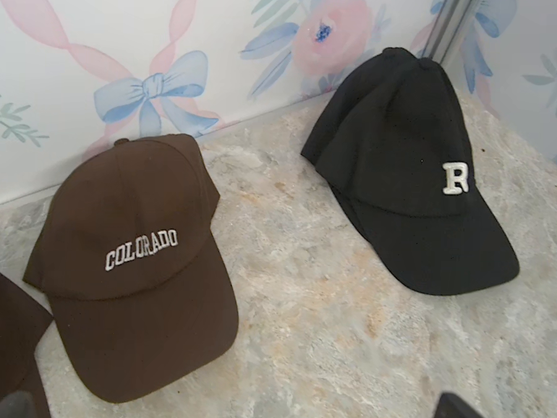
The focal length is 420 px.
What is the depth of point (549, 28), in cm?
58.1
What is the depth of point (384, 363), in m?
0.381
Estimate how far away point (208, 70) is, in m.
0.521
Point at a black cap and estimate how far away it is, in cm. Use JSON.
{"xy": [389, 149], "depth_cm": 45.5}
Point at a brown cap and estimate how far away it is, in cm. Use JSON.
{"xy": [125, 263], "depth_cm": 37.2}
